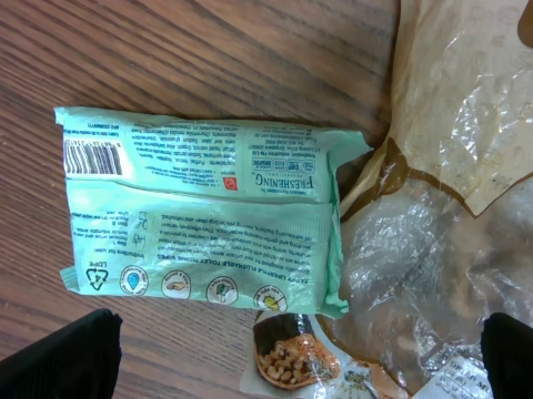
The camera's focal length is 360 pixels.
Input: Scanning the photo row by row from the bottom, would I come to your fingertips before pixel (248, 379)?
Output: no
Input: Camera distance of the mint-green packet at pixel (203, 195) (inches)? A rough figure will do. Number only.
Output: 5
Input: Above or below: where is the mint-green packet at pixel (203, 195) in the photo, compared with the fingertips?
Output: above
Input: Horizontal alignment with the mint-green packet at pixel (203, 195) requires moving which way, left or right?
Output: left
